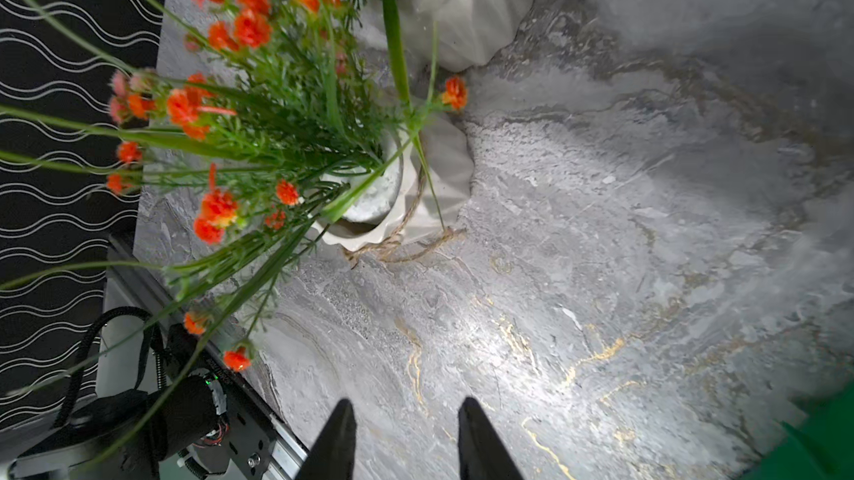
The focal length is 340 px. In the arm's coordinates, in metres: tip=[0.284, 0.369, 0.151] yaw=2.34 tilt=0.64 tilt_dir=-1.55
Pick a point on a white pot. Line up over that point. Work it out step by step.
White pot: pixel (459, 172)
Where the gripper would land: (516, 304)
Gap right in the picture ≈ -0.030 m
Gap up in the picture ≈ 0.078 m
Picture right, in the arm's axes = (cos(yaw), sin(yaw)) = (cos(2.34), sin(2.34)) = (-0.696, 0.718)
Picture up, in the arm's axes = (-sin(yaw), cos(yaw)) = (-0.718, -0.696)
Move = gap right · picture right + gap up · picture up = -0.030 · (-0.696, 0.718) + 0.078 · (-0.718, -0.696) = (-0.035, -0.076) m
New position = tip + move = (0.284, 0.369) + (-0.035, -0.076) = (0.249, 0.293) m
Length of the move = √((-0.035)² + (-0.076)²) = 0.084 m
Lined up to begin with (within 0.02 m)? 0.084 ≥ 0.02, so no
